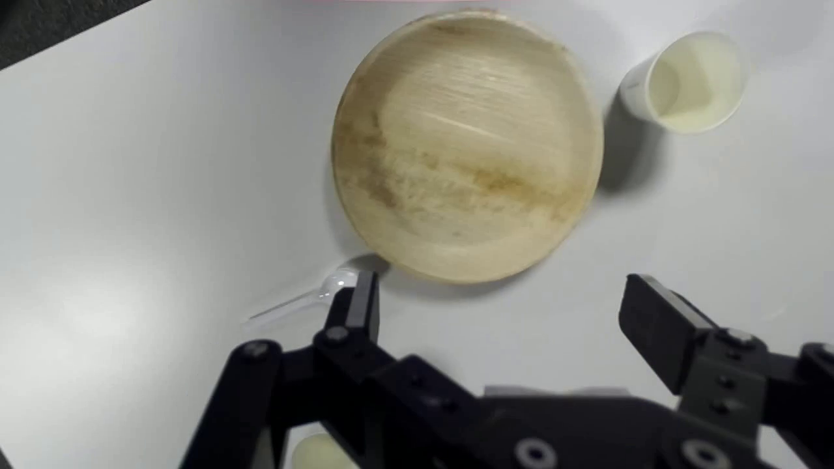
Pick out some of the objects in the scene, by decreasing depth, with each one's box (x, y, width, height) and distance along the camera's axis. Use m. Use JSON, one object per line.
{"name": "clear plastic spoon", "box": [243, 267, 116, 65], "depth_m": 0.506}
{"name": "round wooden plate", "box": [332, 10, 271, 273], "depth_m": 0.439}
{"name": "white plastic cup", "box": [620, 31, 129, 103], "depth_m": 0.409}

